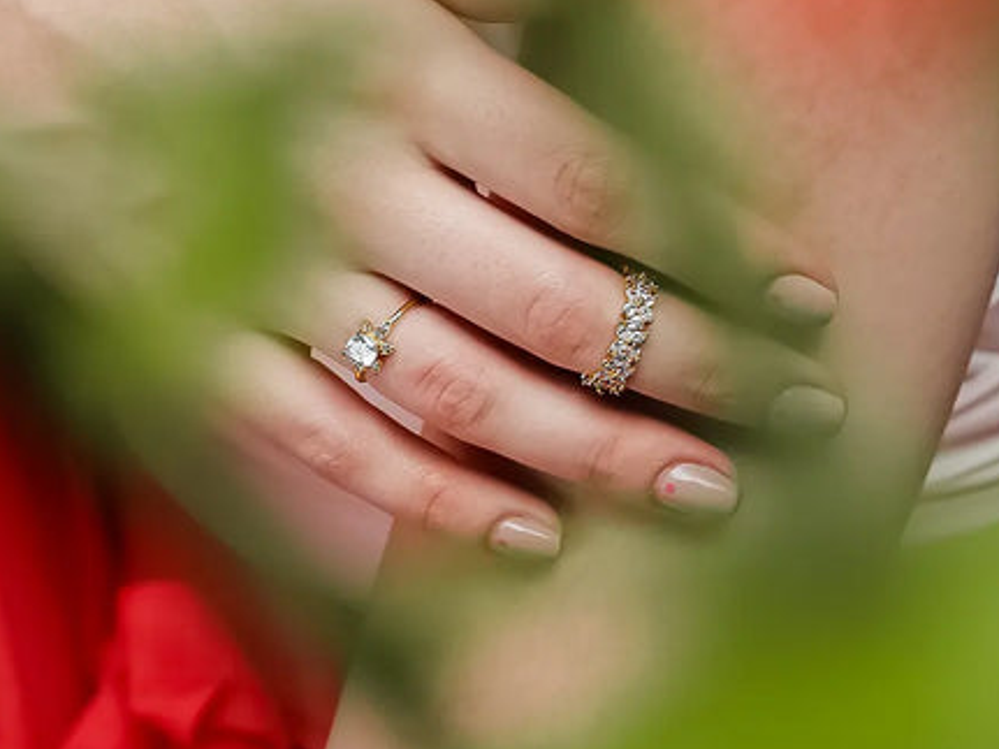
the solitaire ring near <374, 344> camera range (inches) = 14.8
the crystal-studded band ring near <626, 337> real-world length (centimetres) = 1.9
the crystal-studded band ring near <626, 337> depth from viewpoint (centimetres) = 34.4
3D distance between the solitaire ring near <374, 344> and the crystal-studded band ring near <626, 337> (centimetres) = 5.0
